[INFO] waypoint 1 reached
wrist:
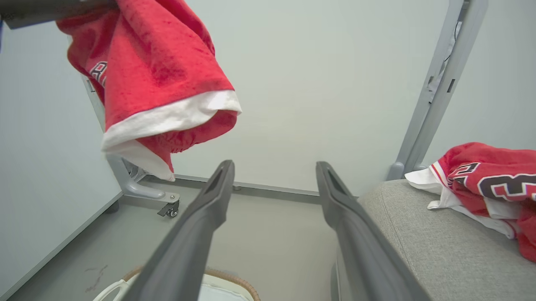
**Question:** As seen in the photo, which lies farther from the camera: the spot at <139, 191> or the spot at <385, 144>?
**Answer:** Of the spot at <139, 191> and the spot at <385, 144>, the more remote from the camera is the spot at <139, 191>.

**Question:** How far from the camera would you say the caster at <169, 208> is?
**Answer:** The camera depth at the caster at <169, 208> is 71.7 centimeters.

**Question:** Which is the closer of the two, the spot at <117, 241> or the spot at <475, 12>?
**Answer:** Between the spot at <475, 12> and the spot at <117, 241>, the nearer to the camera turns out to be the spot at <475, 12>.

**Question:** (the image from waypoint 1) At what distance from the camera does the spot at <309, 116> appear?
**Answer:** In camera coordinates, the spot at <309, 116> has a depth of 63.4 centimeters.

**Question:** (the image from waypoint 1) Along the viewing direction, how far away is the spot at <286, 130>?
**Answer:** The depth of the spot at <286, 130> is 66.7 centimeters.

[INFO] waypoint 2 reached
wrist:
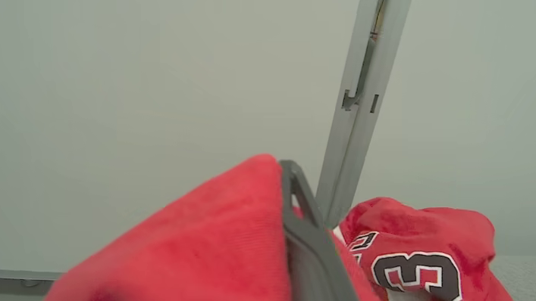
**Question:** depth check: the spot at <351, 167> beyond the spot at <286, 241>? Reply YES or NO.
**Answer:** YES

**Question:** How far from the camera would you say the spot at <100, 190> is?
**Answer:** The camera depth at the spot at <100, 190> is 66.3 centimeters.

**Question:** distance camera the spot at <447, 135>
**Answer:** The camera depth at the spot at <447, 135> is 71.5 centimeters.

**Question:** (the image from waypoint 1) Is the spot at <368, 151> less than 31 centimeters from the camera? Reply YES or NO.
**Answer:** NO

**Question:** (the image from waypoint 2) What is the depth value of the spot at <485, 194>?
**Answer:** The camera depth at the spot at <485, 194> is 77.9 centimeters.

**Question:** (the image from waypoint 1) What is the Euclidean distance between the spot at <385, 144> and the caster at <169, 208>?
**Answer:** The estimated distance from the caster at <169, 208> to the spot at <385, 144> is 75.0 centimeters.

